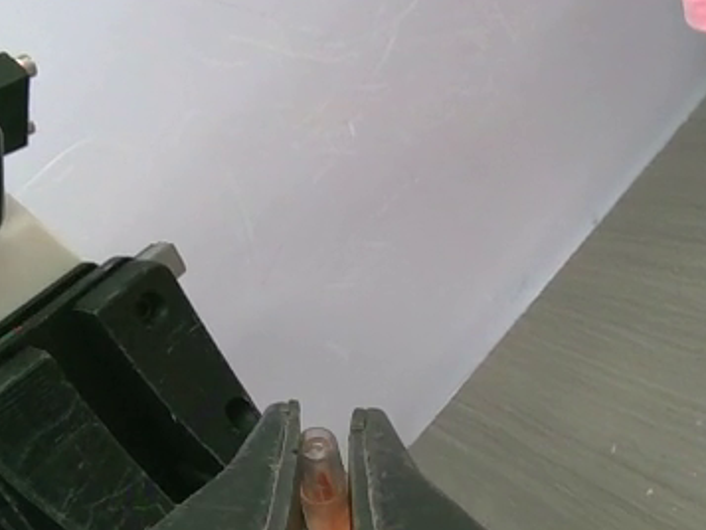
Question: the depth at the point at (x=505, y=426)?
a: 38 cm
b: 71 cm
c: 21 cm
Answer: b: 71 cm

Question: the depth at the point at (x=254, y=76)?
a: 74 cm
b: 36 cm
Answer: a: 74 cm

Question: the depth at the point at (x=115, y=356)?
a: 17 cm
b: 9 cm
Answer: a: 17 cm

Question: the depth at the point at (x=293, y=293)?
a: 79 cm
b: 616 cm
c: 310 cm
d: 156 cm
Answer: a: 79 cm

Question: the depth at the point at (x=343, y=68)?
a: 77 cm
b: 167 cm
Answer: a: 77 cm

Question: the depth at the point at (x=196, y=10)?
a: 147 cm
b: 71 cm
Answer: b: 71 cm

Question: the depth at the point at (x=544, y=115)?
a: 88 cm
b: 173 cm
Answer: a: 88 cm

